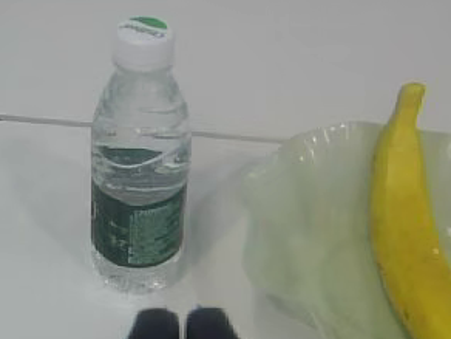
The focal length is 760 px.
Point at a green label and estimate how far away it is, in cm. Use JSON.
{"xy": [133, 236], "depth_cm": 43.7}
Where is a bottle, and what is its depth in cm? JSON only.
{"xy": [141, 133], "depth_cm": 40.4}
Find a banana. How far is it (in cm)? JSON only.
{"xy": [422, 285], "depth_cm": 44.7}
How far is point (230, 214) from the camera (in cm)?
53.8
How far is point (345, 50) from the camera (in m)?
0.726
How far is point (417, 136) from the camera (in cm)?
51.3
